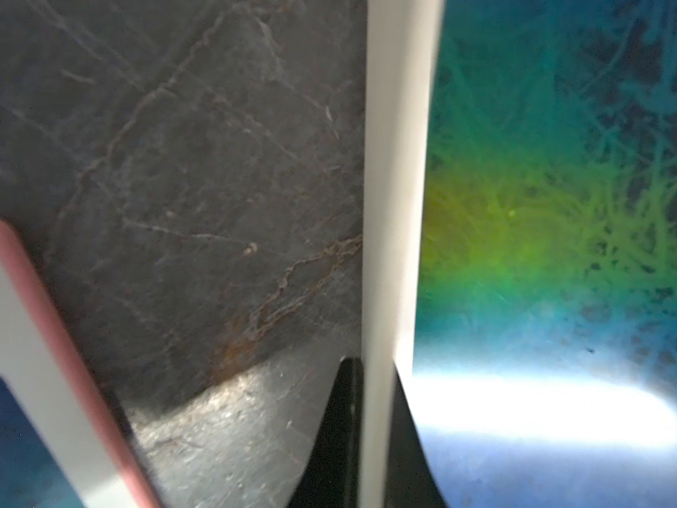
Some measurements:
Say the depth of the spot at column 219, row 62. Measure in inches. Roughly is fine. ~3 in
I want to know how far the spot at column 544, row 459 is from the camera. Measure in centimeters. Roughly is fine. ~12 cm
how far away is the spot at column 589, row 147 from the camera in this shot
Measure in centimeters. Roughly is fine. ~9 cm
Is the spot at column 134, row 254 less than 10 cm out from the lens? Yes
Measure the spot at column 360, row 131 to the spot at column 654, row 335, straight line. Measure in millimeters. ~117 mm
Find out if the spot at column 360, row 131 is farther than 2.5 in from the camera Yes
